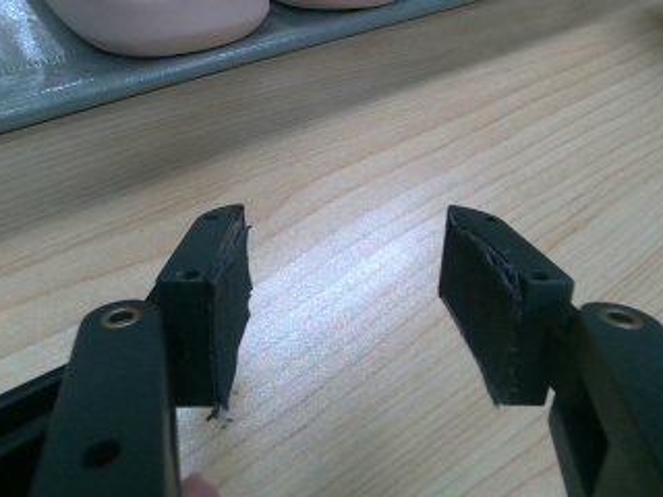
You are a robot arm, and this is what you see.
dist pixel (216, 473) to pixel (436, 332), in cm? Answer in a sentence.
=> The 3D distance between pixel (216, 473) and pixel (436, 332) comes to 8.1 cm.
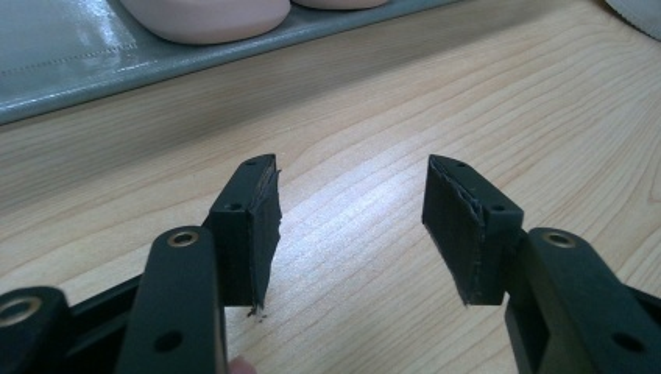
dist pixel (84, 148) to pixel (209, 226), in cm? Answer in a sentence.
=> The 3D distance between pixel (84, 148) and pixel (209, 226) comes to 10.7 cm.
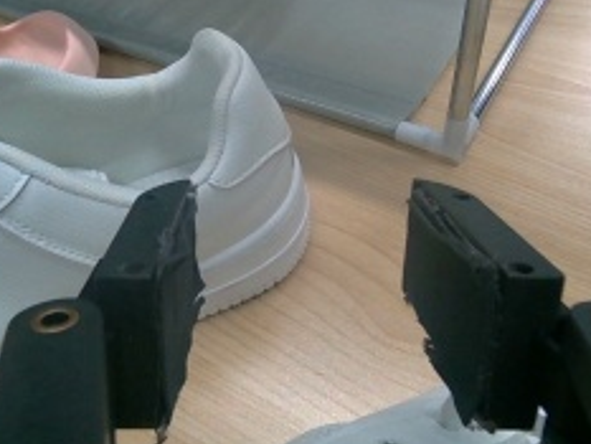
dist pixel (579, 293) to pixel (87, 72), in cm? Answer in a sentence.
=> The 3D distance between pixel (579, 293) and pixel (87, 72) comes to 27.9 cm.
